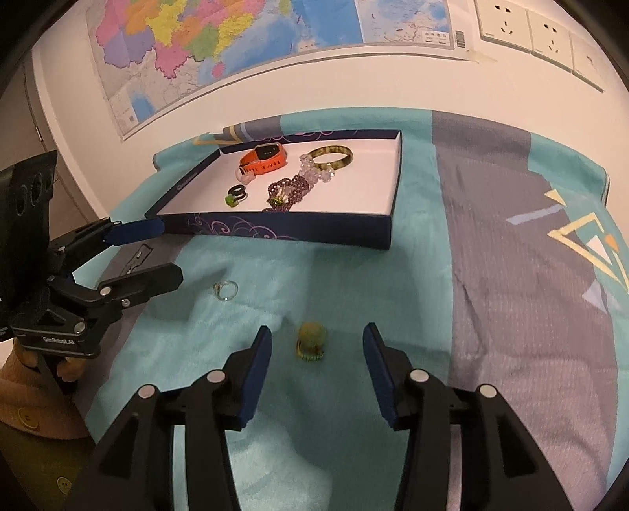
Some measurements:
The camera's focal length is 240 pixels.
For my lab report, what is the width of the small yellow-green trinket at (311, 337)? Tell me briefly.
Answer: Somewhere near 16 millimetres.
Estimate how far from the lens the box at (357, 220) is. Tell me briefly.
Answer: Around 161 millimetres.
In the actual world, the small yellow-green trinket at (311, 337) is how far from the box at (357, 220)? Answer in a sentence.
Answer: It's about 83 millimetres.
